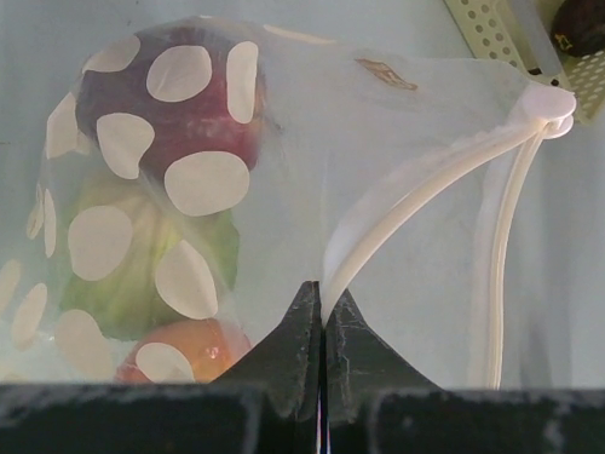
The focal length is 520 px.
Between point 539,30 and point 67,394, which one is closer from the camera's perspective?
point 67,394

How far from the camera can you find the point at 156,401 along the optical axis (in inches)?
1.36

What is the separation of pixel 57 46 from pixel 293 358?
0.976ft

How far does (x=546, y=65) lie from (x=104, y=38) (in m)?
0.363

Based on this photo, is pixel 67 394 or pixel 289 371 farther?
pixel 289 371

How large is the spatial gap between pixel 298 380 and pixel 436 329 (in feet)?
1.322

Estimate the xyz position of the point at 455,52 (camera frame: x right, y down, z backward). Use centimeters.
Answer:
(14.9, -17.0, -49.8)

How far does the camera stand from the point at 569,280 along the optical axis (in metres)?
0.592

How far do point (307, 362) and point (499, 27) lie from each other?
465mm

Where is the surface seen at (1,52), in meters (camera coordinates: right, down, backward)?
(-0.169, -0.098, -0.301)

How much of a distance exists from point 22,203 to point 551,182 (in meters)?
0.524

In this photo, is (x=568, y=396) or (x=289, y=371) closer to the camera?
(x=568, y=396)

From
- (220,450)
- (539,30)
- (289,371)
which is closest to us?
(220,450)

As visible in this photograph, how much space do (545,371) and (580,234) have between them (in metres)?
0.171

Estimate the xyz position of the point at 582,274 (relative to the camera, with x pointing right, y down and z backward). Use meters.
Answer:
(0.338, 0.057, -0.607)

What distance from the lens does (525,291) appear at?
0.547 metres

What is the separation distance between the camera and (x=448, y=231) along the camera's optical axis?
0.451 meters

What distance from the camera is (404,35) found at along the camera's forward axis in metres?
0.465

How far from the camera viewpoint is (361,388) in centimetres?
7.7

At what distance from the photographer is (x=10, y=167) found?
301 mm

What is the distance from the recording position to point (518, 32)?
458 mm

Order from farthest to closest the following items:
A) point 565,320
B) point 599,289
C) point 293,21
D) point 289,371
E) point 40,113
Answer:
point 599,289, point 565,320, point 293,21, point 40,113, point 289,371

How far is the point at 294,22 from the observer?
1.322ft
